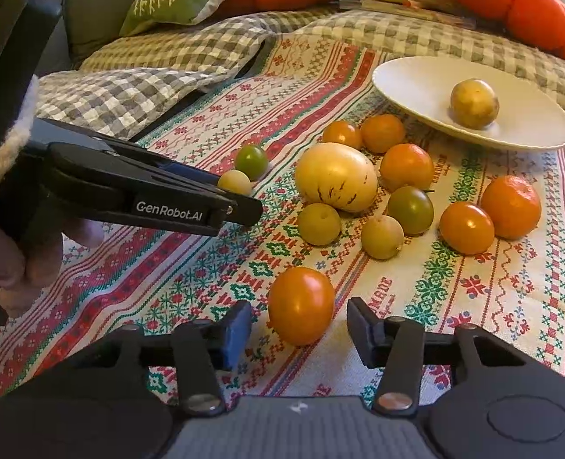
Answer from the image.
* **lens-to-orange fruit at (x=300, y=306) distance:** 146 mm
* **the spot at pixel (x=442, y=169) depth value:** 243 mm
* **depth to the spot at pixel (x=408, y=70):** 322 mm
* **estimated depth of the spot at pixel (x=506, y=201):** 171 mm
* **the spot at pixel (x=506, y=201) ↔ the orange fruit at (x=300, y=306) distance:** 146 mm
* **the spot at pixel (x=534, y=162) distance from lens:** 239 mm
